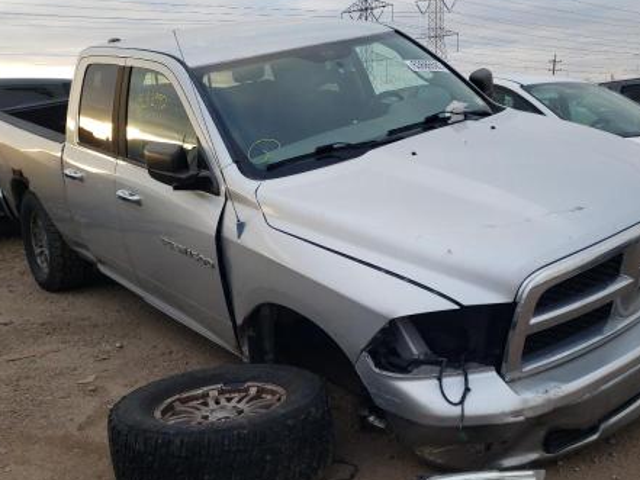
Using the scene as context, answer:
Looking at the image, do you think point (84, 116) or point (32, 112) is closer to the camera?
point (84, 116)

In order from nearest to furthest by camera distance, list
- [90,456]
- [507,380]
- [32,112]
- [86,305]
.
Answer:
[507,380]
[90,456]
[86,305]
[32,112]

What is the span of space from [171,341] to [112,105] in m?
1.55

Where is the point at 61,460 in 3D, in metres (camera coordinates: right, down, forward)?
(-1.21, 1.03, 3.66)

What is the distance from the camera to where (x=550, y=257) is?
104 inches

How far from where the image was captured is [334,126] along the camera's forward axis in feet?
12.6

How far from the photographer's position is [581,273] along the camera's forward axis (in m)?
2.73

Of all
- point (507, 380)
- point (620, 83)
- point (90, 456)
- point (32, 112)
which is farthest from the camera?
point (620, 83)

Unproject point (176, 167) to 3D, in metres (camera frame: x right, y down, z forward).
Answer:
(-0.65, -0.33, 3.61)

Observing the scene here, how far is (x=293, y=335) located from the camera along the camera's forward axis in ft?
11.9

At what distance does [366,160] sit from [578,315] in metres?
1.23

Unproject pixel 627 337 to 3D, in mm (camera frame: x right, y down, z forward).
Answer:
(1197, 377, 2927)

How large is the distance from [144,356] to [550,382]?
9.83 feet

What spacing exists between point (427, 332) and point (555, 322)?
45cm

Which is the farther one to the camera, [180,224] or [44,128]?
[44,128]

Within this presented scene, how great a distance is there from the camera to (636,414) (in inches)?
117

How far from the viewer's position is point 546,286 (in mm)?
2577

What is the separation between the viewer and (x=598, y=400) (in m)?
2.75

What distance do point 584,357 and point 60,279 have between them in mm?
4706

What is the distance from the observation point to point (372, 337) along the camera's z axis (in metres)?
2.73

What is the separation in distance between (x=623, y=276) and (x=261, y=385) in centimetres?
152

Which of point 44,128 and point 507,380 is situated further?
point 44,128

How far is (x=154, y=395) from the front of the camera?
10.7 ft
